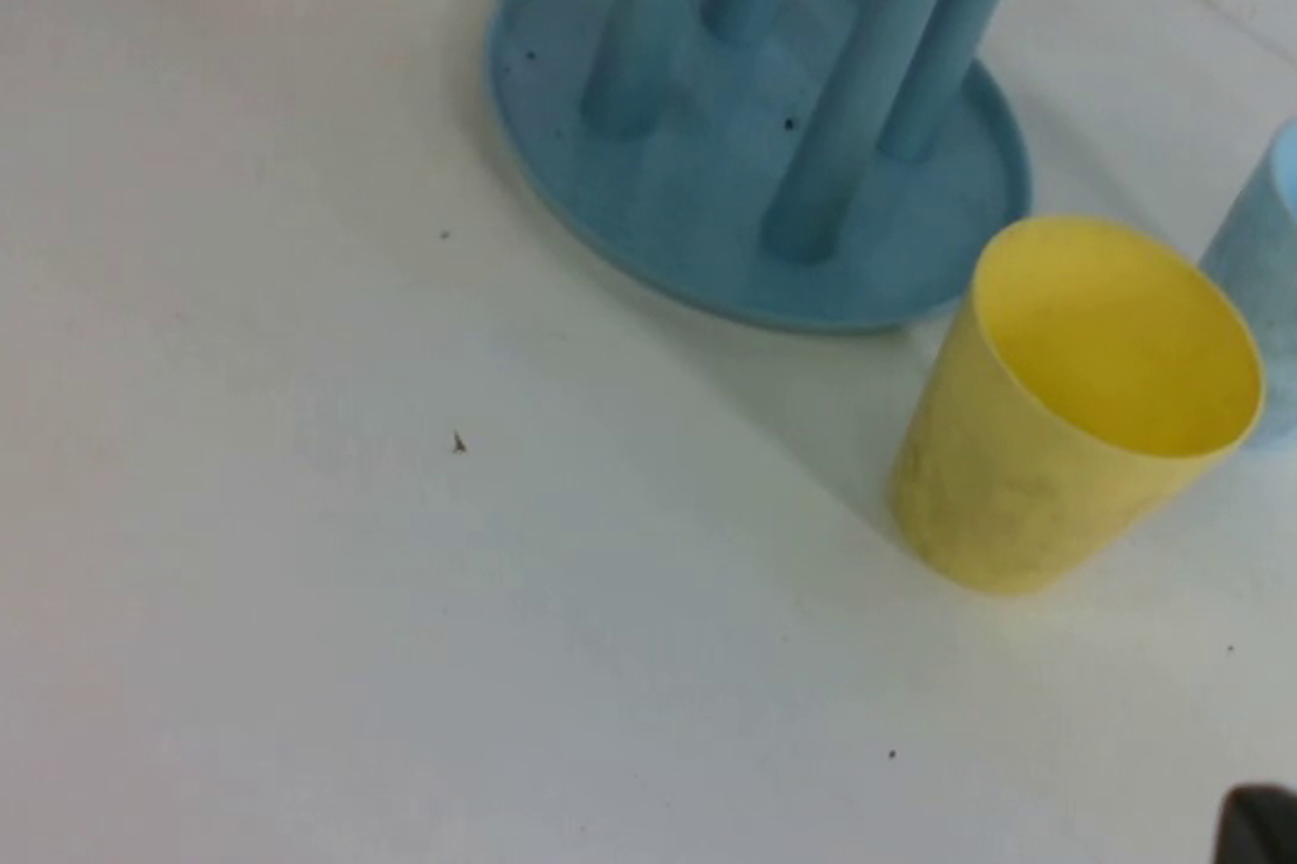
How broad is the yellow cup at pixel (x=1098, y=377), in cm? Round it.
About 7 cm
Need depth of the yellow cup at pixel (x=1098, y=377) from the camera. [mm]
About 401 mm
